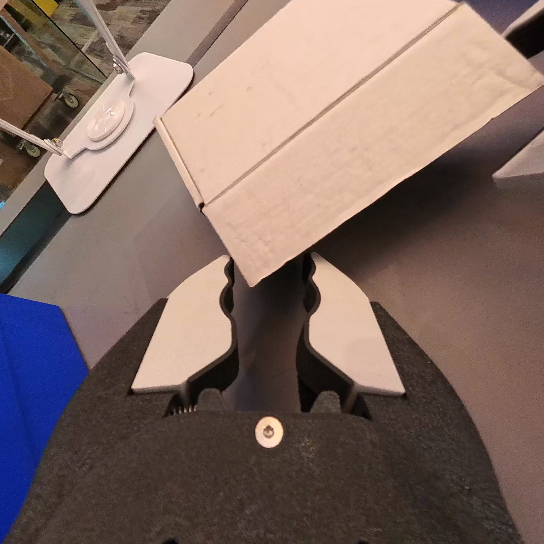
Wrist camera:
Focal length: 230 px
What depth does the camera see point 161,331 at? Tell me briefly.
The camera is separated from point 161,331 by 0.078 m.
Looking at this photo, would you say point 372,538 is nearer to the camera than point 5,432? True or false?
true
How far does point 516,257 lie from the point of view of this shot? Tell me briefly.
From where the picture was taken, point 516,257 is about 0.115 m away.
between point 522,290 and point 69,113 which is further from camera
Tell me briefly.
Comparing point 522,290 with point 69,113, the object at greater depth is point 69,113.
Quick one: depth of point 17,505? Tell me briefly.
From the viewpoint of this photo, point 17,505 is 0.101 m away.
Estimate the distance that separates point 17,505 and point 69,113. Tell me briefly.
The 3D distance between point 17,505 and point 69,113 comes to 3.272 m.
